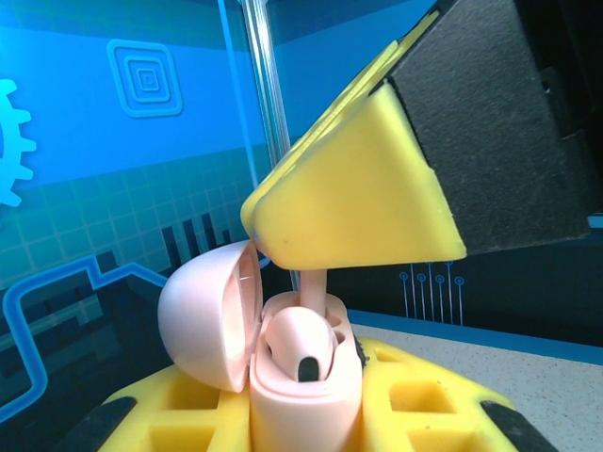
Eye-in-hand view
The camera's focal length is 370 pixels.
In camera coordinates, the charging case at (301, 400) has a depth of 6.2 cm.
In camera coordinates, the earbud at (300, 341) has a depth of 7.1 cm.
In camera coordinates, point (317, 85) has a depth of 74.2 cm.
